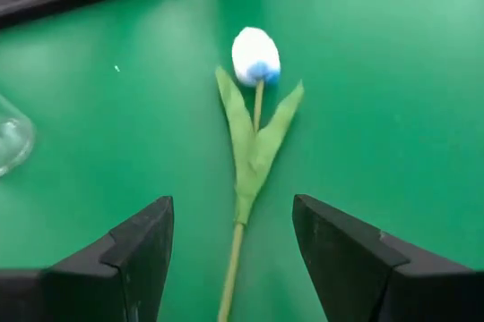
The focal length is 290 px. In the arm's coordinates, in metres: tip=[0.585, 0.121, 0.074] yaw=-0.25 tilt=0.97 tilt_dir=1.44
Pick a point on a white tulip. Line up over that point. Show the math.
White tulip: at (254, 55)
Where the gripper would land: (241, 259)
Offset right in the picture ≈ 0.021 m
Offset up in the picture ≈ 0.143 m
Picture right, in the arm's axes = (cos(yaw), sin(yaw)) = (cos(-0.25), sin(-0.25)) = (0.969, -0.247)
Picture up, in the arm's axes = (-sin(yaw), cos(yaw)) = (0.247, 0.969)
Move = offset right * picture right + offset up * picture up = 0.021 * (0.969, -0.247) + 0.143 * (0.247, 0.969) = (0.056, 0.133) m
Target = tip + move = (0.585, 0.121) + (0.056, 0.133) = (0.641, 0.254) m
Distance to move = sqrt(0.056^2 + 0.133^2) = 0.144 m
Lined up before moving (within 0.02 m)? 0.144 >= 0.02, so no
